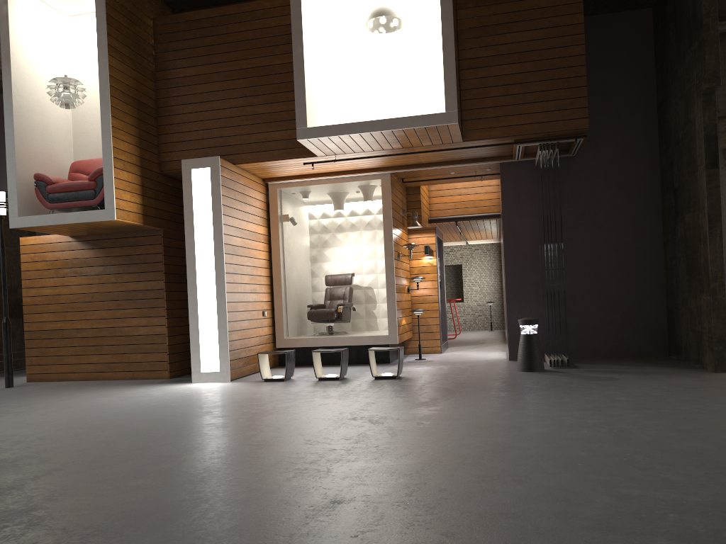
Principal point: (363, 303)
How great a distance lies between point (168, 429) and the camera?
17.4ft

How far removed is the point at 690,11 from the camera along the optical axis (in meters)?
7.39

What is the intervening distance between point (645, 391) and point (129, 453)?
185 inches

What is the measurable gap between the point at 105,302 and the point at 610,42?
8.45m

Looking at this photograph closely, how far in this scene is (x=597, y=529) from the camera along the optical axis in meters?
2.62

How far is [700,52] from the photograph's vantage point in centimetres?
712

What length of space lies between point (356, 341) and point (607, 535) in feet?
24.6

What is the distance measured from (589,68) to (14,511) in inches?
361

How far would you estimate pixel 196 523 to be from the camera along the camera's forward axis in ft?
9.63

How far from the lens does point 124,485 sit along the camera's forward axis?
3.63 metres

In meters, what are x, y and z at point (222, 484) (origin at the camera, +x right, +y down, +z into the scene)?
(-0.80, 1.03, 3.55)

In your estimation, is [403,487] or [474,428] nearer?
[403,487]

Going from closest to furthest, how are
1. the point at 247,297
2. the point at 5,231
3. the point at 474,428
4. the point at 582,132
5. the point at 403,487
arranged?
the point at 403,487 < the point at 474,428 < the point at 582,132 < the point at 247,297 < the point at 5,231

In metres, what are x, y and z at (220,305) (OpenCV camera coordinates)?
(-1.94, 0.03, 8.56)

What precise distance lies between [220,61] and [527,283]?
18.3ft

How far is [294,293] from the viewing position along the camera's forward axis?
1084cm

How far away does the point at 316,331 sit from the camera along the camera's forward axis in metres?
11.8

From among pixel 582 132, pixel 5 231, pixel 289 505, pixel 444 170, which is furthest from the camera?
pixel 5 231

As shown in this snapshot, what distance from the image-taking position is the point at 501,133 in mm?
8216

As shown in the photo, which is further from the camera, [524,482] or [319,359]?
[319,359]

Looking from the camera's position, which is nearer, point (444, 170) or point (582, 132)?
point (582, 132)

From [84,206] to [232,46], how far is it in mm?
3093

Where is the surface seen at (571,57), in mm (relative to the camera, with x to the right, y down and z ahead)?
(2667, -3140, 8020)
